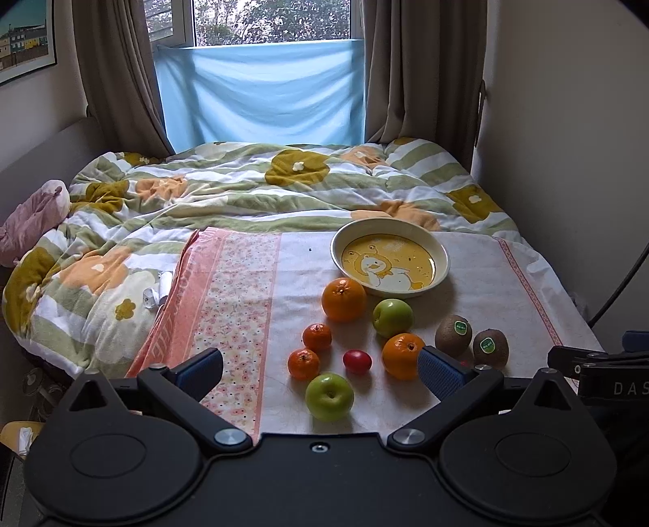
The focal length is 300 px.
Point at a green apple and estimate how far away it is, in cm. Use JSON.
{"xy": [329, 394], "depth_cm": 29.5}
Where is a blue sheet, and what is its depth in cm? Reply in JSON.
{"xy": [287, 92], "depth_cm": 139.8}
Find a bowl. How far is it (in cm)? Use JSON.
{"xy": [386, 275], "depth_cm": 47.9}
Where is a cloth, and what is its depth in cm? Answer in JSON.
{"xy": [424, 50], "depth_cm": 101.0}
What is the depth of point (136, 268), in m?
0.790
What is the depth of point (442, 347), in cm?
35.8
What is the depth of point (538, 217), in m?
0.965
